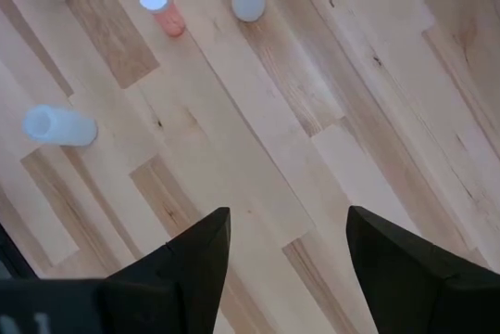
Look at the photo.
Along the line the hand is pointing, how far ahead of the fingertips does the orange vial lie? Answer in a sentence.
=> It's 203mm.
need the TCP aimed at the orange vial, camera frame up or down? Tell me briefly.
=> Up, in the camera frame.
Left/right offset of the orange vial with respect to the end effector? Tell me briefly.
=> 92mm left, more or less.
